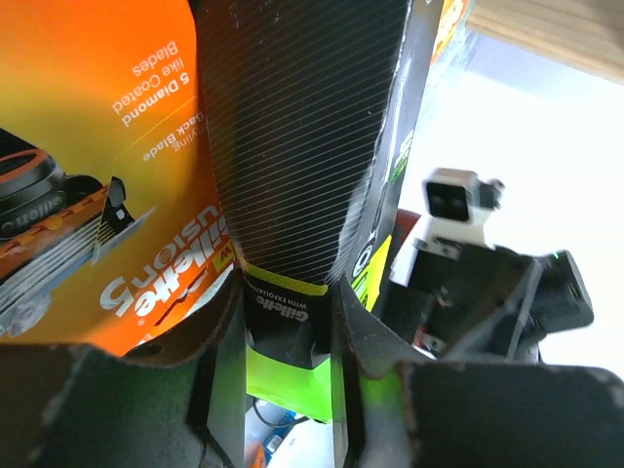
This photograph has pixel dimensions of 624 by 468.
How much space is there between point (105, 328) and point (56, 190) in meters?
0.061

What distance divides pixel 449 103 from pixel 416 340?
467mm

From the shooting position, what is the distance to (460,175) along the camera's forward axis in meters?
0.322

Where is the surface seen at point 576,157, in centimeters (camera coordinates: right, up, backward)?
(42.5, 12.6, -60.2)

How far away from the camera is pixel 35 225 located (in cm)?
9.1

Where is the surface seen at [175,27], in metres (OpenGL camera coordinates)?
(-0.034, 0.052, -0.094)

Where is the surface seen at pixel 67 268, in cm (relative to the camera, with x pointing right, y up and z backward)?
(-6.8, -0.9, -10.6)

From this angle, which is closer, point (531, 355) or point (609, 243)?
point (531, 355)

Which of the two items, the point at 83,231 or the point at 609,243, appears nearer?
the point at 83,231

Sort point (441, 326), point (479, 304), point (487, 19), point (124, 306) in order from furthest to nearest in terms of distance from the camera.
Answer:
1. point (487, 19)
2. point (441, 326)
3. point (479, 304)
4. point (124, 306)

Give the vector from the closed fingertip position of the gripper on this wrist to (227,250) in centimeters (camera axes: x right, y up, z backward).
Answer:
(-3.3, 1.1, -2.8)

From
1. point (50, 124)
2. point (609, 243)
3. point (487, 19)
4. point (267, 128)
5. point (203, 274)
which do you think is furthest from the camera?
point (609, 243)

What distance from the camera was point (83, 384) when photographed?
3.2cm

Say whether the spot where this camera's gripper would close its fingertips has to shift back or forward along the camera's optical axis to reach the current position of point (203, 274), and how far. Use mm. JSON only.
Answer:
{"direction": "forward", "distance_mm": 19}

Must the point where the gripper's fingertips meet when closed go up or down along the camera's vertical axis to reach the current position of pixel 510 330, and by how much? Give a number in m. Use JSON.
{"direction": "down", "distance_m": 0.050}

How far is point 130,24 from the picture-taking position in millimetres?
85

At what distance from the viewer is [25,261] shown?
0.308 feet

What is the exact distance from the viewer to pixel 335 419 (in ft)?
0.098

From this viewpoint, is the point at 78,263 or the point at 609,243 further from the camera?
the point at 609,243

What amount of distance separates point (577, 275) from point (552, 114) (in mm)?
391

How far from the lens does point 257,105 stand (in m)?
0.100

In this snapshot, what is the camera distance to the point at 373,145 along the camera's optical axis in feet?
0.327

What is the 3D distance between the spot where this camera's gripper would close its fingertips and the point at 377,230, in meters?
0.045

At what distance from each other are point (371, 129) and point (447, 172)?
0.849 ft

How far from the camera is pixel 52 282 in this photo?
0.104 metres

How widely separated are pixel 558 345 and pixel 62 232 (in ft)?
2.561

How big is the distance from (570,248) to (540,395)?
2.380 ft
